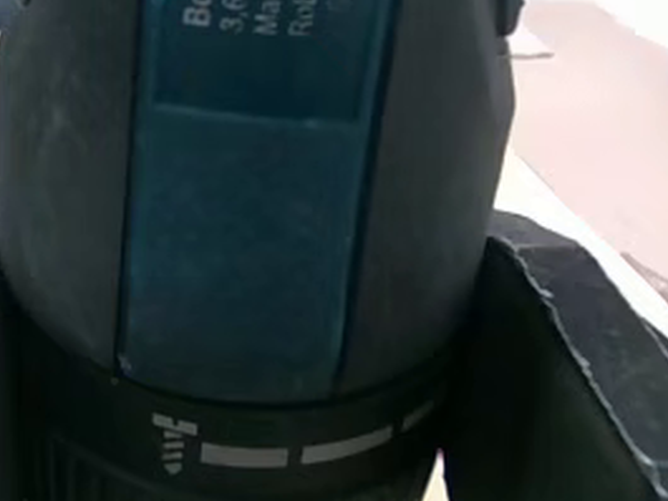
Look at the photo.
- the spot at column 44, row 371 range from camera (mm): 73
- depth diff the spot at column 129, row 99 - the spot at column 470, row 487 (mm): -25
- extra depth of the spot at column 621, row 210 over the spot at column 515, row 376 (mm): 406
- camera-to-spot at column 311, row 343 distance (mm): 69
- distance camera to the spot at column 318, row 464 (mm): 75
